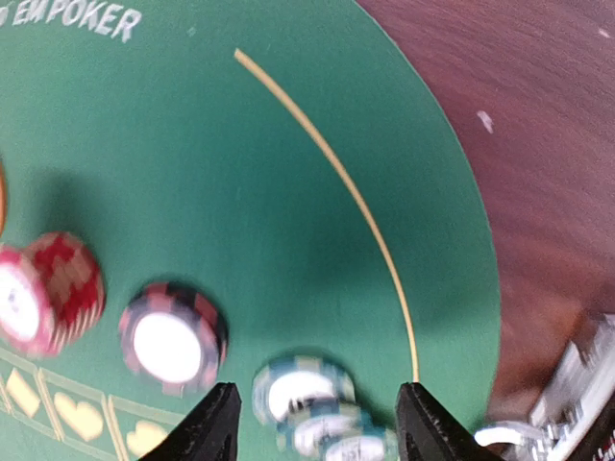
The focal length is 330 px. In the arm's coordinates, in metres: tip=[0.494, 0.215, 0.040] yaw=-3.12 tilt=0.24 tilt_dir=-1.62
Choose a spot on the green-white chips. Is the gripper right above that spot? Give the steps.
Green-white chips: at (307, 398)
Where the gripper would land: (316, 369)
Offset right in the image ≈ -0.004 m
Offset up in the image ≈ -0.013 m
Image right, in the arm's axes = (cos(yaw), sin(yaw)) = (cos(-3.12), sin(-3.12)) = (-1.000, -0.022)
Image up, in the arm's axes = (-sin(yaw), cos(yaw)) = (0.022, -1.000)
Move = offset right * image right + offset up * image up = -0.004 * (-1.000, -0.022) + (-0.013) * (0.022, -1.000) = (0.004, 0.013) m
Goal = tip + move = (0.494, 0.215) + (0.004, 0.013) = (0.498, 0.228) m
Distance to move = sqrt(0.004^2 + 0.013^2) = 0.014 m
Lined up (within 0.02 m)? 0.014 < 0.02, so yes
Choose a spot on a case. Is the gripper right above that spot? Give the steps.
Case: at (577, 385)
Where the gripper would land: (316, 369)
Offset right in the image ≈ 0.118 m
Offset up in the image ≈ -0.021 m
Image right, in the arm's axes = (cos(yaw), sin(yaw)) = (cos(-3.12), sin(-3.12)) = (-1.000, -0.022)
Image up, in the arm's axes = (-sin(yaw), cos(yaw)) = (0.022, -1.000)
Move = offset right * image right + offset up * image up = 0.118 * (-1.000, -0.022) + (-0.021) * (0.022, -1.000) = (-0.118, 0.018) m
Goal = tip + move = (0.494, 0.215) + (-0.118, 0.018) = (0.376, 0.233) m
Distance to move = sqrt((-0.118)^2 + 0.018^2) = 0.119 m
Lined up (within 0.02 m)? 0.119 >= 0.02, so no
